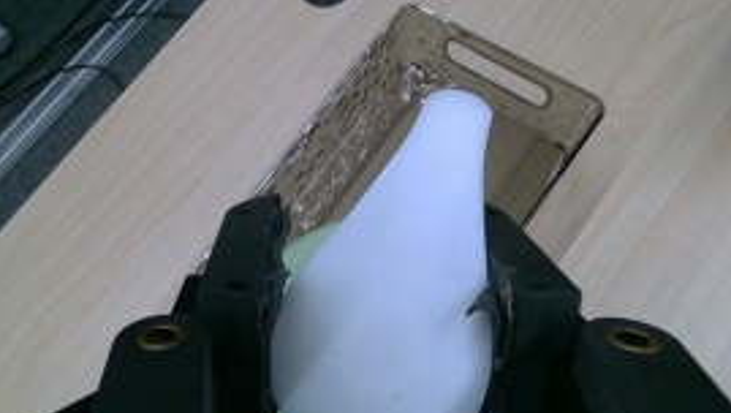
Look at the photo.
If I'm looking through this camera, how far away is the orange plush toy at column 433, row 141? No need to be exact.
Orange plush toy not found.
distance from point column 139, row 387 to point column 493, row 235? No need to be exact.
6 centimeters.
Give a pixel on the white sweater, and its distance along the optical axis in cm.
White sweater not visible.
